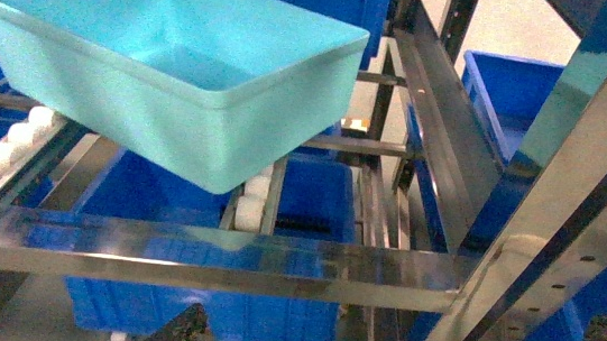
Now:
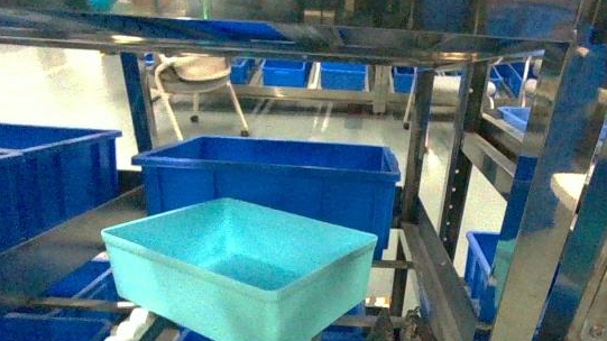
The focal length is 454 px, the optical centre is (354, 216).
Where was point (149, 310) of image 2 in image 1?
[54, 109]
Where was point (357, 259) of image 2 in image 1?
[339, 62]
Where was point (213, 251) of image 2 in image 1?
[148, 39]
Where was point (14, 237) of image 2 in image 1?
out of view
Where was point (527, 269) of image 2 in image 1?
out of view
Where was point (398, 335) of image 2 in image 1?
on the gripper
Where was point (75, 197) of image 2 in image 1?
out of view
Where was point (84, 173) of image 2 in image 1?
out of view
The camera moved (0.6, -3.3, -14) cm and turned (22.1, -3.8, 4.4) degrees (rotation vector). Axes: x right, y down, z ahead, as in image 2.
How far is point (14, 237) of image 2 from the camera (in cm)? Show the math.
Same point in image 1: out of view, so can't triangulate
Depth by eye ≈ 79.5 cm
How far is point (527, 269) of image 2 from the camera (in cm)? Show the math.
Same point in image 1: out of view, so can't triangulate
Depth by eye ≈ 35.0 cm
